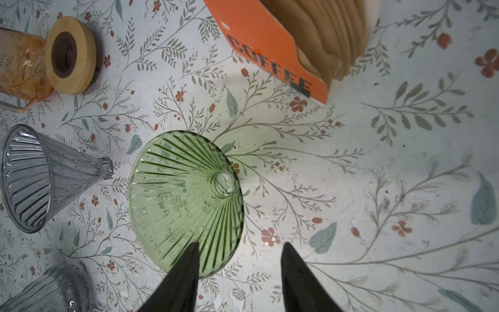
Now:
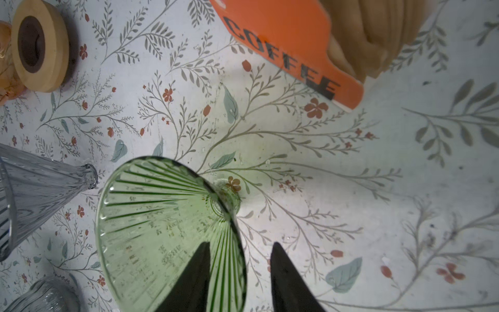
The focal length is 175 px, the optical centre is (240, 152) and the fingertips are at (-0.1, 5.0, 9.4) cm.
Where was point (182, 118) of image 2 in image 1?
[191, 115]
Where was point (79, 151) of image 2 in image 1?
[97, 146]
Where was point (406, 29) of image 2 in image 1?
[354, 45]
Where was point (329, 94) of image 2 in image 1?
[307, 92]
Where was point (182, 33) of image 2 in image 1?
[193, 47]
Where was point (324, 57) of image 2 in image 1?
[297, 63]
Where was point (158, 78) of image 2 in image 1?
[172, 82]
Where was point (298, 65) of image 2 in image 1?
[282, 70]
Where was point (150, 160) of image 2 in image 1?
[176, 134]
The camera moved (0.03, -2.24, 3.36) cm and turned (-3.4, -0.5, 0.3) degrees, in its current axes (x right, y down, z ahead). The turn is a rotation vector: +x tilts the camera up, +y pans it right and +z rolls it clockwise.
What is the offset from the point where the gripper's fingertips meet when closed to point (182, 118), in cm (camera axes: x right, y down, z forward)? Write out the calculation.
In image 1: (191, 115)
Lens distortion: small
With the camera's turn undone = (191, 115) rotated by (3.4, 0.5, -0.3) degrees = (192, 104)
Shift in y = 104 - 118 = -14 px
Pixels from centre = 104 - 152 = -48 px
Depth = (focal length · move down - pixels from centre · move ahead) / shift = (175 · (-2.24) - (-48) · 3.36) / (-14) = (-392 - (-161.28)) / (-14) = -230.72 / (-14) = 16.5 cm
Right of the camera ≈ -5.5 cm
Down from the camera ≈ -2.9 cm
Offset = (right, down, depth) - fingertips = (-5.5, -2.9, 16.5) - (-0.1, 5.0, 9.4) = (-5.4, -7.9, 7.1) cm
Would closing now pinch that exact spot? no
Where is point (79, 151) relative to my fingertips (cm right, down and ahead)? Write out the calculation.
In image 1: (97, 146)
Lens distortion: small
With the camera's turn undone = (97, 146) rotated by (3.4, 0.5, -0.3) degrees = (99, 136)
Shift in x = 99 - 79 = 20 px
Pixels from centre = 99 - 240 = -141 px
Depth = (focal length · move right - pixels from centre · move ahead) / shift = (175 · 0.03 - (-141) · 3.36) / 20 = (5.25 - (-473.76)) / 20 = 479.01 / 20 = 24.0 cm
Right of the camera = (x - centre x) · depth / focal length = (79 - 240) · 24.0 / 175 = -22.1 cm
Down from the camera = (y - centre y) · depth / focal length = (151 - 152) · 24.0 / 175 = -0.1 cm
Offset = (right, down, depth) - fingertips = (-22.1, -0.1, 24.0) - (-0.1, 5.0, 9.4) = (-22.0, -5.1, 14.6) cm
Would closing now pinch that exact spot? no
